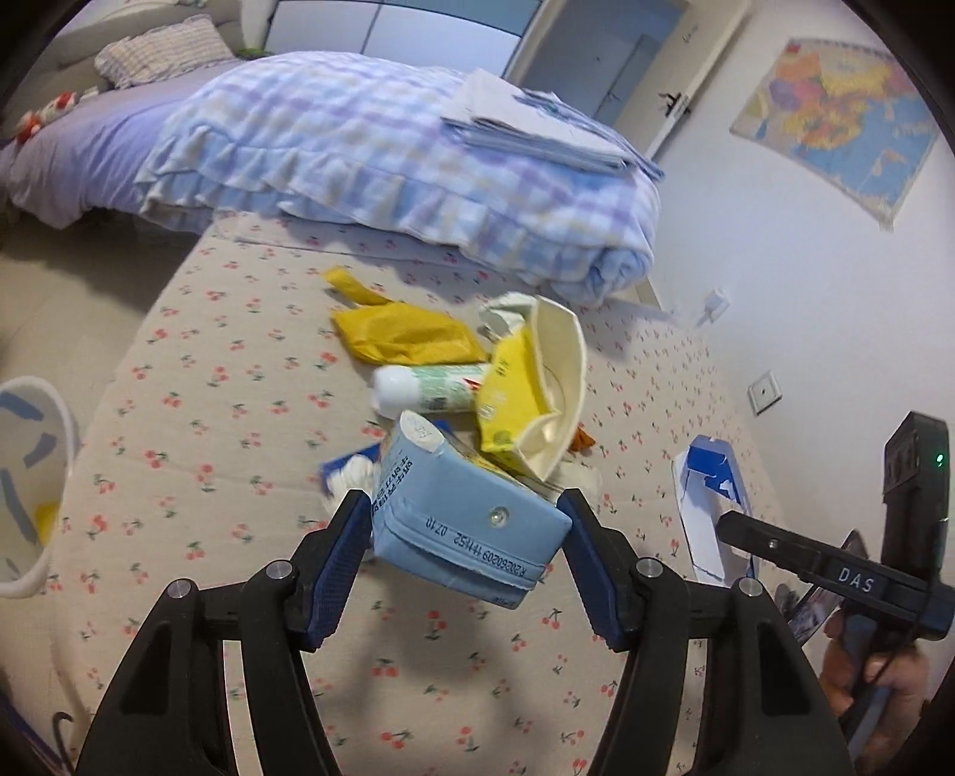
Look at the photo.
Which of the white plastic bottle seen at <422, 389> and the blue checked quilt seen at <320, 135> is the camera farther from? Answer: the blue checked quilt
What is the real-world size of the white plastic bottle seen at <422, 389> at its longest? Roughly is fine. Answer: 7 centimeters
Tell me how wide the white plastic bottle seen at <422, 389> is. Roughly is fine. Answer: 3 centimeters
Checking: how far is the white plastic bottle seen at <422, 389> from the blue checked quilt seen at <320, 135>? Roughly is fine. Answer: 32 centimeters
